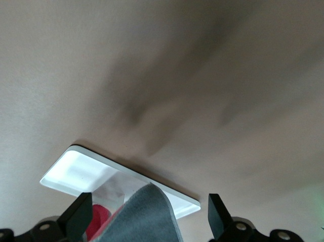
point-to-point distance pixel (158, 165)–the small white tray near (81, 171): 10.8 cm
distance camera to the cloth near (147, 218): 23.0 cm
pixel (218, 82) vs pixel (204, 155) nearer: pixel (218, 82)
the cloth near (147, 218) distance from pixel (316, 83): 22.6 cm
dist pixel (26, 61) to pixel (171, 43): 12.3 cm
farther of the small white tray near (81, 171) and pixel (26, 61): the small white tray near (81, 171)
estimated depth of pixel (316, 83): 18.2 cm
